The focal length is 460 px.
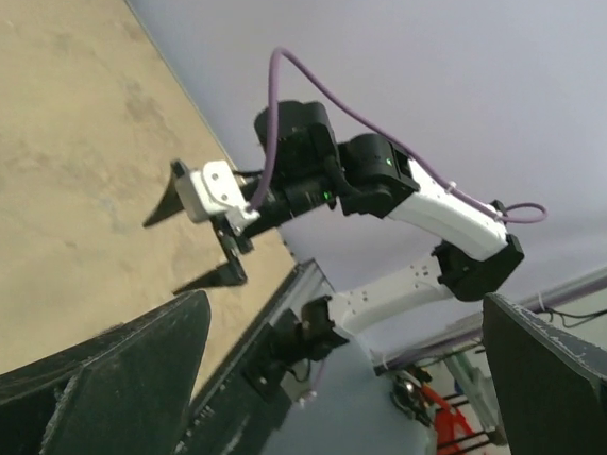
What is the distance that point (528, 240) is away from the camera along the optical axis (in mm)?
884

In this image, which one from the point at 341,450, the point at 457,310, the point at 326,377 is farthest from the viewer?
the point at 457,310

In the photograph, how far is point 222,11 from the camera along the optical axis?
3.073 ft

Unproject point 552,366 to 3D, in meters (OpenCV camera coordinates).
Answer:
(0.049, 0.028, 0.085)

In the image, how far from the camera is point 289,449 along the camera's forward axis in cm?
75.3

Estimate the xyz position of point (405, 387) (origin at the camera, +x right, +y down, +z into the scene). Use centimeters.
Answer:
(25.9, 40.4, 113.5)

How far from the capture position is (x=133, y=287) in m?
0.655

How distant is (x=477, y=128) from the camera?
844 mm

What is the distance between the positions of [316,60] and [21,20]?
0.471m

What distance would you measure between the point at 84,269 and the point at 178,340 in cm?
53.6

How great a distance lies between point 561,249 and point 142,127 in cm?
81.8

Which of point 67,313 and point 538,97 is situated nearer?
point 67,313

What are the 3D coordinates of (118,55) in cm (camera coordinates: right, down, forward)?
(-31.7, -29.8, 84.0)

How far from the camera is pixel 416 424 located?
3.786ft

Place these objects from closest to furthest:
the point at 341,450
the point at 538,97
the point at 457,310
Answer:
1. the point at 538,97
2. the point at 341,450
3. the point at 457,310

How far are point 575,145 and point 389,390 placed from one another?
71.0 centimetres

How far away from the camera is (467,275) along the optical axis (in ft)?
1.986

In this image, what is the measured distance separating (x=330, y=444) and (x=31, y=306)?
1.806ft

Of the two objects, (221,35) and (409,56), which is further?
(221,35)

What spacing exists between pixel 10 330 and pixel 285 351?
404 millimetres

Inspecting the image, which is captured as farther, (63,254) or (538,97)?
(538,97)

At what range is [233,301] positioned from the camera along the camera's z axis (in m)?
0.805

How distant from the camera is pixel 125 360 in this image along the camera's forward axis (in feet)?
0.332
